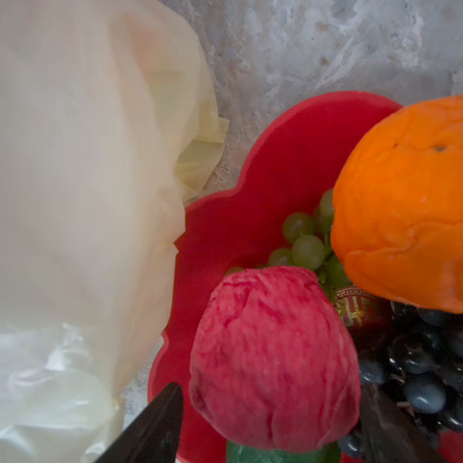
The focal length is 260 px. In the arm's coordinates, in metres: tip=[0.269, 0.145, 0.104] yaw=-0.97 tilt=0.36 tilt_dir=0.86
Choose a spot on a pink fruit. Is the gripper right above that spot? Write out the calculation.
Pink fruit: at (276, 361)
Spot straight below the gripper: (269, 391)
Offset right in the image ≈ 0.002 m
Offset up in the image ≈ 0.014 m
Image right, in the arm's axes = (cos(yaw), sin(yaw)) = (cos(-0.97), sin(-0.97)) = (0.565, -0.825)
Image up, in the arm's axes = (-sin(yaw), cos(yaw)) = (0.825, 0.565)
Move = offset right × image right + offset up × image up = 0.002 × (0.565, -0.825) + 0.014 × (0.825, 0.565) = (0.013, 0.006) m
New position = tip + move = (0.269, 0.145) + (0.013, 0.006) = (0.282, 0.151) m
Length of the move = √(0.013² + 0.006²) = 0.014 m
Lined up (within 0.02 m)? 0.014 < 0.02, so yes
